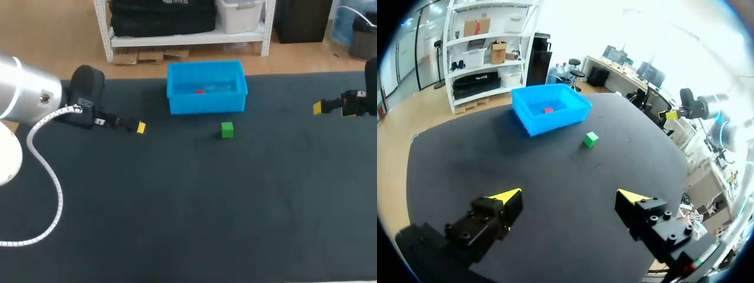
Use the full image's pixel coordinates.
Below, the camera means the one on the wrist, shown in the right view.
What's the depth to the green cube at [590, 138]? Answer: About 14.7 in
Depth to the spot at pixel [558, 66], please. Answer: About 81.7 in
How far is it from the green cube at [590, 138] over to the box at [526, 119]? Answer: About 7.4 in
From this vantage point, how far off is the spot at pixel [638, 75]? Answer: About 87.1 in
